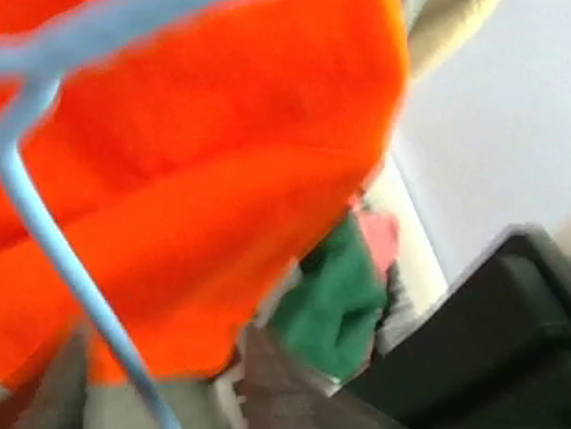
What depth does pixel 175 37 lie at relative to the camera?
0.249m

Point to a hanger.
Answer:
[89,288]

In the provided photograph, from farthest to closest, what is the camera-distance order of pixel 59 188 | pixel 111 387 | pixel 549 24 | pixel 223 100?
1. pixel 549 24
2. pixel 111 387
3. pixel 59 188
4. pixel 223 100

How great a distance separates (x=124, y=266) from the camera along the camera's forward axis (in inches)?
10.34

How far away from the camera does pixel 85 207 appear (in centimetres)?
27.9

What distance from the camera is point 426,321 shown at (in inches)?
7.19

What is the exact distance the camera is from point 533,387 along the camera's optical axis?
0.163m

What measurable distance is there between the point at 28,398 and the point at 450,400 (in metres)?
0.109

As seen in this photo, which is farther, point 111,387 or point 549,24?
point 549,24

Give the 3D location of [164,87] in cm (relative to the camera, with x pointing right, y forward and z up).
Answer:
(-4.3, 25.5, 4.5)

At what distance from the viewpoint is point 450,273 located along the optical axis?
0.838 metres

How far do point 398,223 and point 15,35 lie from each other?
0.605 meters

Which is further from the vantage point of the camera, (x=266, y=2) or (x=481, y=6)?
(x=481, y=6)

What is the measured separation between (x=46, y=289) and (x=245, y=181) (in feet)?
0.305

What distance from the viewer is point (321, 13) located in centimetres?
23.2

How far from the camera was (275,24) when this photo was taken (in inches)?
9.36

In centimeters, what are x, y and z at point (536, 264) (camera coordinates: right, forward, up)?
(5.8, 17.8, -1.2)

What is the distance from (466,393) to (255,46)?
130 millimetres
